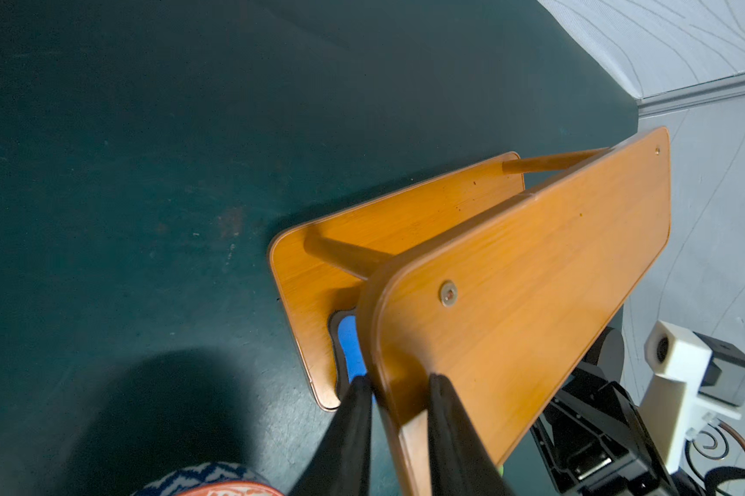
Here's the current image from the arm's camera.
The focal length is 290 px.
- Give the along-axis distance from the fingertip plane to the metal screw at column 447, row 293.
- 0.8 inches
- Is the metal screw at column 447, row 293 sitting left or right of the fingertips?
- Right
